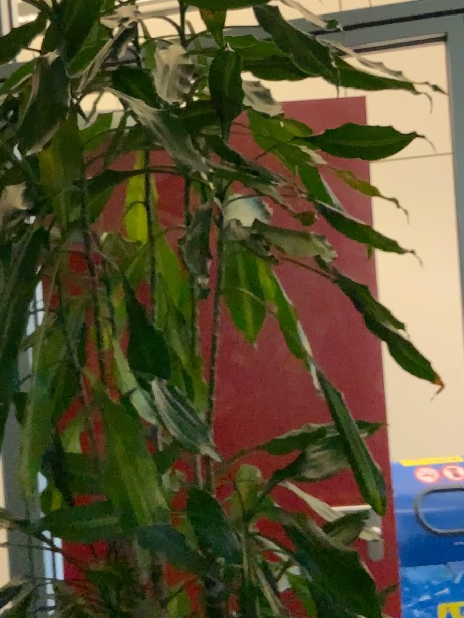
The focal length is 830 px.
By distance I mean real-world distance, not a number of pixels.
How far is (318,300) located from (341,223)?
1.05 metres

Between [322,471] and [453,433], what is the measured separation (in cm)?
280

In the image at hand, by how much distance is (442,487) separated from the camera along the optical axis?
2.29m

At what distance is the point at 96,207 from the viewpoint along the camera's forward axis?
3.56 ft

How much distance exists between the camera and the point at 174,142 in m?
0.87

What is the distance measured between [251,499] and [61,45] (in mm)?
757

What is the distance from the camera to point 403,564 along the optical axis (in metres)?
2.24

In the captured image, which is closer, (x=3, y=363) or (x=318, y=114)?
(x=3, y=363)

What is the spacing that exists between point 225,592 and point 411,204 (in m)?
3.05

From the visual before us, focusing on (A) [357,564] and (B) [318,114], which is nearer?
(A) [357,564]

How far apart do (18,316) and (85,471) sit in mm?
406

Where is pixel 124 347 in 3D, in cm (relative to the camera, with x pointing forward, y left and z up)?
(121, 16, -6)

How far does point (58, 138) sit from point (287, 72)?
0.30 meters

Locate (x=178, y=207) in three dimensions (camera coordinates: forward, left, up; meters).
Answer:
(1.40, 0.09, 0.17)

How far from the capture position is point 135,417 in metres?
1.10

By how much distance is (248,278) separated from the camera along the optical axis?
4.67 ft

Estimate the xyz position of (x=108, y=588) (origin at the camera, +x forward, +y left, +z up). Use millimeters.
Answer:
(1125, 167, -377)

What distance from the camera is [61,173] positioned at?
103 centimetres

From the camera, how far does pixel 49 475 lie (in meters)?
1.37

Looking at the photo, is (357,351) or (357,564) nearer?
(357,564)

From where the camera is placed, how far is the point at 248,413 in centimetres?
217
